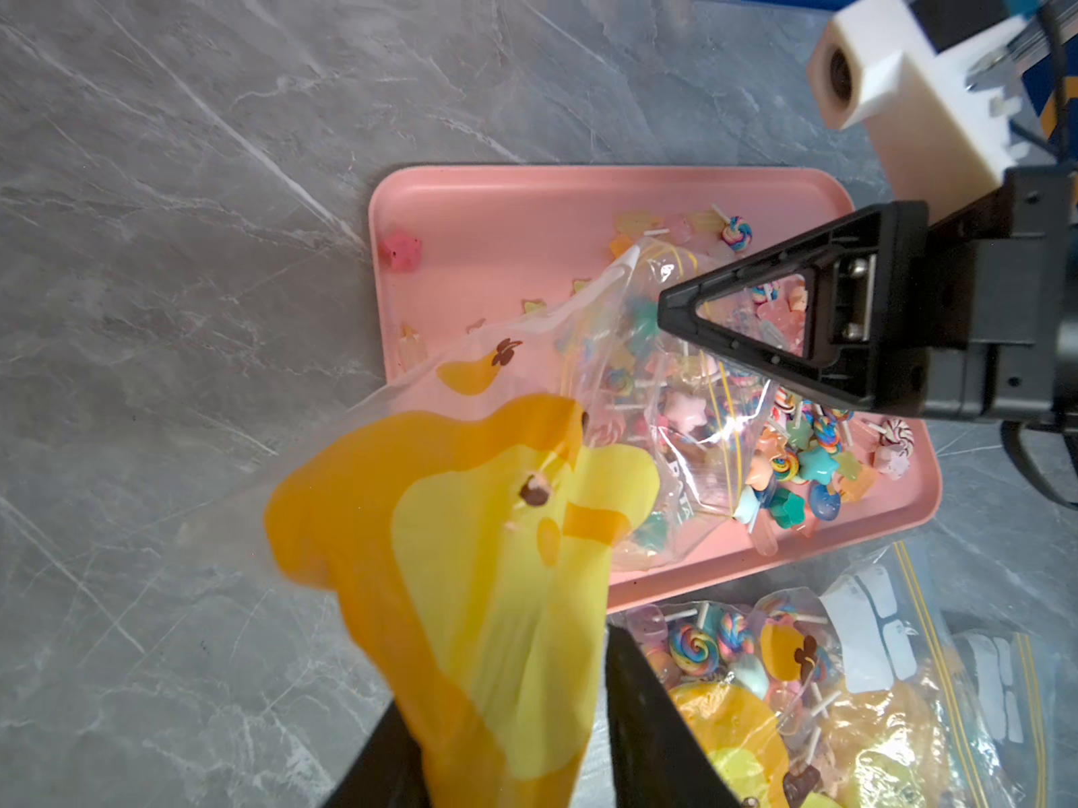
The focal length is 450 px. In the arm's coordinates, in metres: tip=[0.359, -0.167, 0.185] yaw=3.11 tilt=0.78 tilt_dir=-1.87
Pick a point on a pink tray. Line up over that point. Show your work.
Pink tray: pixel (513, 228)
Going straight down, the gripper lands at: (533, 653)
Offset right in the image ≈ 0.028 m (measured parallel to the ground, though from here the point appears left of the landing spot)
Offset up in the image ≈ 0.207 m
Image right, in the arm's axes = (cos(yaw), sin(yaw)) = (cos(3.11), sin(3.11)) = (-1.000, 0.032)
Image up, in the arm's axes = (-sin(yaw), cos(yaw)) = (-0.032, -1.000)
Move = offset right × image right + offset up × image up = 0.028 × (-1.000, 0.032) + 0.207 × (-0.032, -1.000) = (-0.035, -0.206) m
Target = tip + move = (0.359, -0.167) + (-0.035, -0.206) = (0.324, -0.373) m
Distance to move = √((-0.035)² + (-0.206)²) = 0.209 m
Lined up already (within 0.02 m)? 0.209 ≥ 0.02, so no
